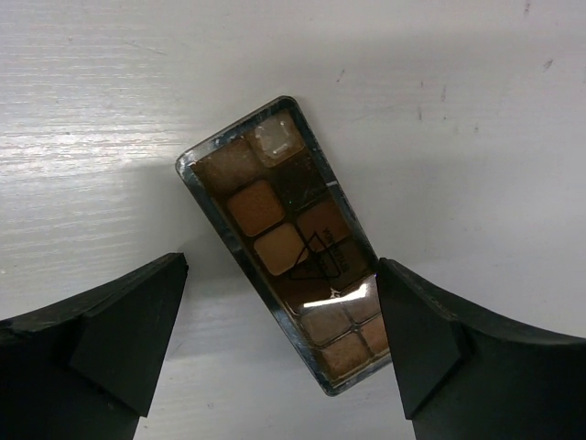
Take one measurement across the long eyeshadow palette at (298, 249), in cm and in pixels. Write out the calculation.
Actual span ≈ 5.2 cm
Edge pixels: (249, 279), (355, 217)
Span in pixels = √((355 − 249)² + (279 − 217)²) = 123 px
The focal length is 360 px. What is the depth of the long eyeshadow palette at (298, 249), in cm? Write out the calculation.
Depth = focal length × actual span ÷ span in pixels = 360 × 5.2 ÷ 123 = 15.2 cm
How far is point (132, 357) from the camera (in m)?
0.104
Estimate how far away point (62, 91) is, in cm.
12.9
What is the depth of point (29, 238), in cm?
14.0
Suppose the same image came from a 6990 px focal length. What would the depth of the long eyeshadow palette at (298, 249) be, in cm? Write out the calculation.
Depth = focal length × actual span ÷ span in pixels = 6990 × 5.2 ÷ 123 = 295.5 cm
